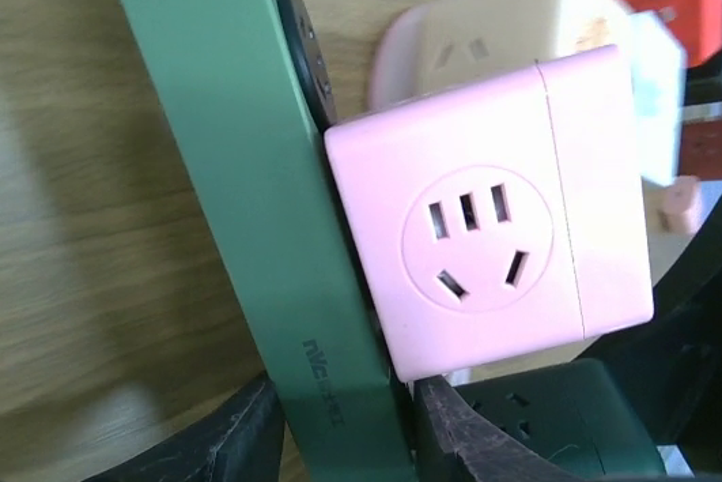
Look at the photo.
Input: Give me the width of the pink cube socket located at [492, 192], please. (in mm)
Output: 59 mm
Input: How far from the camera would you say the pink cube socket located at [492, 192] is? (in mm)
Output: 110 mm
Input: How far away does the green power strip sit from the point where this was shot? (in mm)
Output: 102 mm
